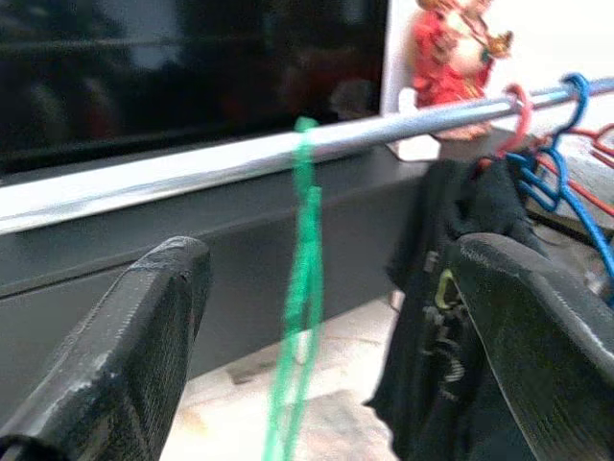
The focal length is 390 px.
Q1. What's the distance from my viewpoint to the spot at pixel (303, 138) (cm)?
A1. 24.6 cm

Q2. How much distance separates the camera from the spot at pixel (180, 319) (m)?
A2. 0.075 m

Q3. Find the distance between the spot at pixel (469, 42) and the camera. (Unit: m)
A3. 1.016 m

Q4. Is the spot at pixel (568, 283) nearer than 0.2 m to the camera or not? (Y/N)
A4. Y

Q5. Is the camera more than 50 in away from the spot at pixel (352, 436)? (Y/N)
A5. N

